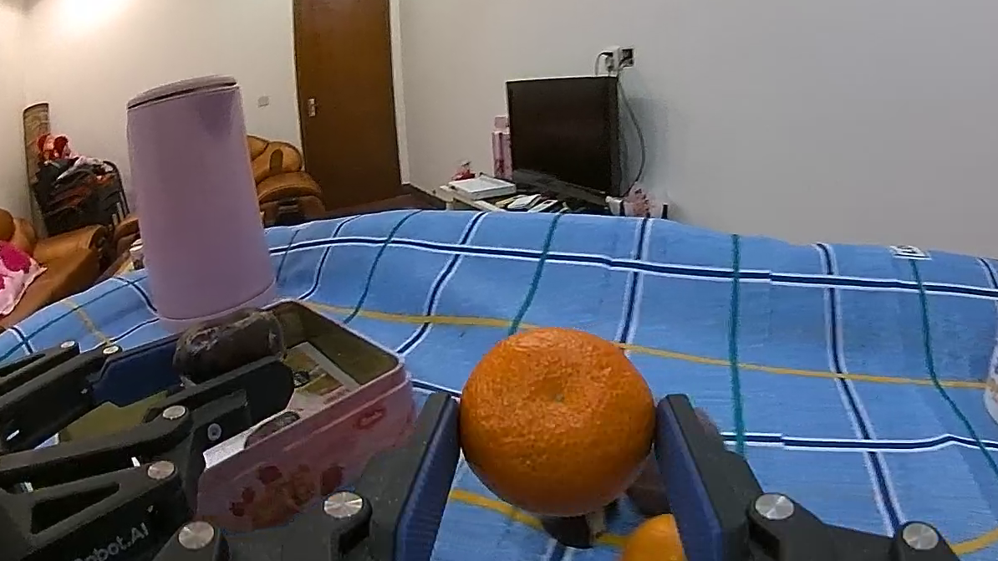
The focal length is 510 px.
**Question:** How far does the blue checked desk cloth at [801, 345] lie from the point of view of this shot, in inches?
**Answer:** It's 13.1 in away.

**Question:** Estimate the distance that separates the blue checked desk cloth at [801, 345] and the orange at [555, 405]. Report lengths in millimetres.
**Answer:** About 285 mm, straight-line.

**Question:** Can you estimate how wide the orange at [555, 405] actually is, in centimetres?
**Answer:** roughly 4.4 cm

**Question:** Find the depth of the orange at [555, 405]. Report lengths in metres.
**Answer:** The camera is 0.109 m from the orange at [555, 405].

